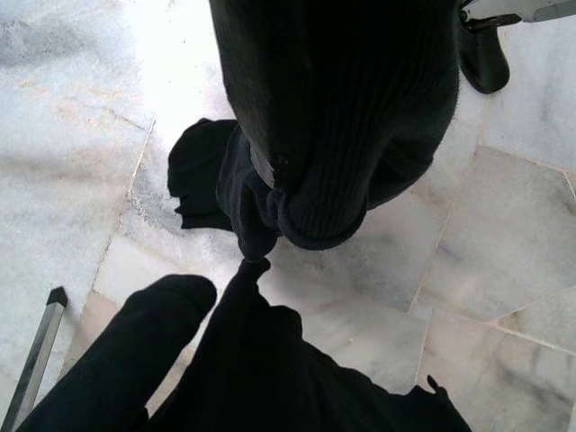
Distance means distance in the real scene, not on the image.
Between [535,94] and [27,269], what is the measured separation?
34.83 inches

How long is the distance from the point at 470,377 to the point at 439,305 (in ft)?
0.46

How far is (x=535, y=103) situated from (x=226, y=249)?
0.57m

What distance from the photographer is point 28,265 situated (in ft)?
1.91

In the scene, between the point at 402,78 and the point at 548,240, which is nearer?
the point at 402,78

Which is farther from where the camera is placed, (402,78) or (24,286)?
(24,286)

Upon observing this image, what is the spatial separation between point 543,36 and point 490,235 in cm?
34.0

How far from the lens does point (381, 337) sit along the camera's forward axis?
24.04 inches

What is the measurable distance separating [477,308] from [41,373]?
72.9 centimetres

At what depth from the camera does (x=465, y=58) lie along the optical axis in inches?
22.61

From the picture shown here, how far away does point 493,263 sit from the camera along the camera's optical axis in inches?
24.09

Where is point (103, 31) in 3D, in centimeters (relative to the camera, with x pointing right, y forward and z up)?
(-29.5, 56.9, 30.4)

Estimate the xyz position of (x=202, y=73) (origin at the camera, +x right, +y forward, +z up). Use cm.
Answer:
(-14.0, 57.8, 24.0)

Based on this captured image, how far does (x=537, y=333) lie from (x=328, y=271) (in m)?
0.38

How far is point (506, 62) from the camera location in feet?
1.92

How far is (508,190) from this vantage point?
60.5cm

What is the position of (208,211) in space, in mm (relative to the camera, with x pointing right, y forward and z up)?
(-131, 586, 17)

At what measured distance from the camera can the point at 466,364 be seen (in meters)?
0.62

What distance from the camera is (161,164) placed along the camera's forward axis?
1.915ft

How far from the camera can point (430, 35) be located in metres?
0.07

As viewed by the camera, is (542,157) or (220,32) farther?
(542,157)
